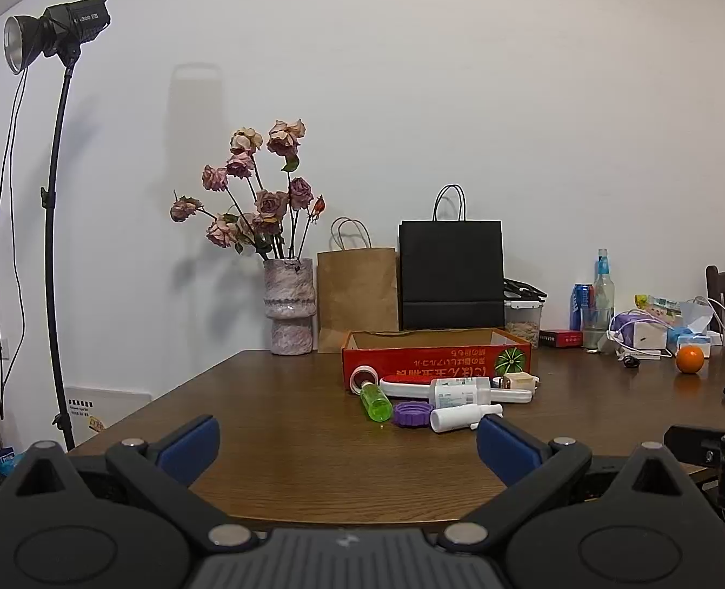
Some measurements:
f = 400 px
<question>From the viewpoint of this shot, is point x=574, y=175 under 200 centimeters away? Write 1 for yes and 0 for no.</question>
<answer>1</answer>
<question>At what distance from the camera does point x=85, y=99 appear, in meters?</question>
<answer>~1.113 meters</answer>
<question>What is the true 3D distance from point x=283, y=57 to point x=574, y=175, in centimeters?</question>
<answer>~94.3 centimeters</answer>
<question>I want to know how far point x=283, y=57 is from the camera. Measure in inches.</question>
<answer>~42.3 inches</answer>
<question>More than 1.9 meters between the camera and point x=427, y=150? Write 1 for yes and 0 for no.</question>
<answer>0</answer>
